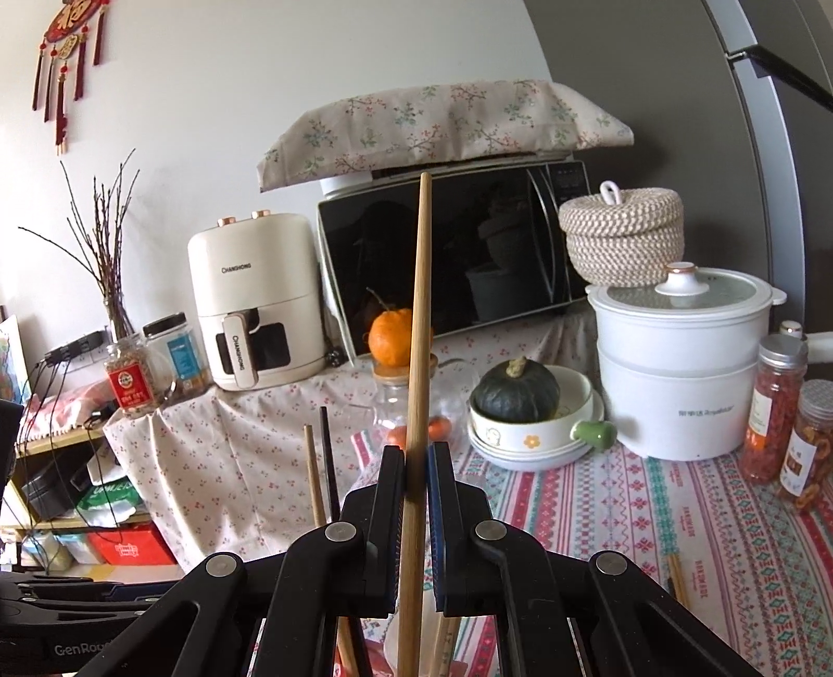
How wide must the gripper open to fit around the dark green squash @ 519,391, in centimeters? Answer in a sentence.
Width-wise, the dark green squash @ 519,391 comes in at 10.3 centimeters.

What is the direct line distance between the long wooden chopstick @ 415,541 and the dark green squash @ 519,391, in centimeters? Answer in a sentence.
From the long wooden chopstick @ 415,541 to the dark green squash @ 519,391 it is 33.5 centimeters.

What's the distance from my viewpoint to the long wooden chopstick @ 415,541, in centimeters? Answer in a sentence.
The camera sees the long wooden chopstick @ 415,541 at a depth of 10.9 centimeters.

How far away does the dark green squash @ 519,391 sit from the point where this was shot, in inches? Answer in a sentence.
The depth of the dark green squash @ 519,391 is 16.7 inches.

